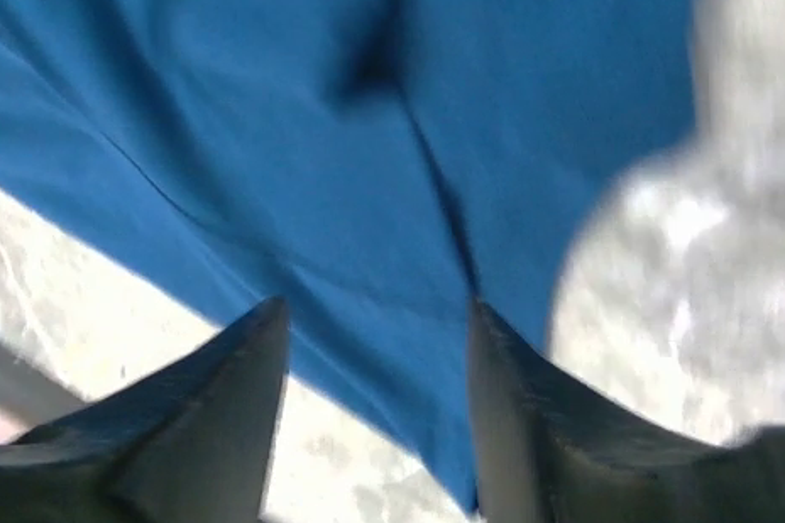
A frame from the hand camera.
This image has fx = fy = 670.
After going 5.9 centimeters forward, am I still short of the blue cloth at pixel (x=337, y=70)?
Answer: yes
Does the blue cloth at pixel (x=337, y=70) lie left or right of the jaws?
Answer: left
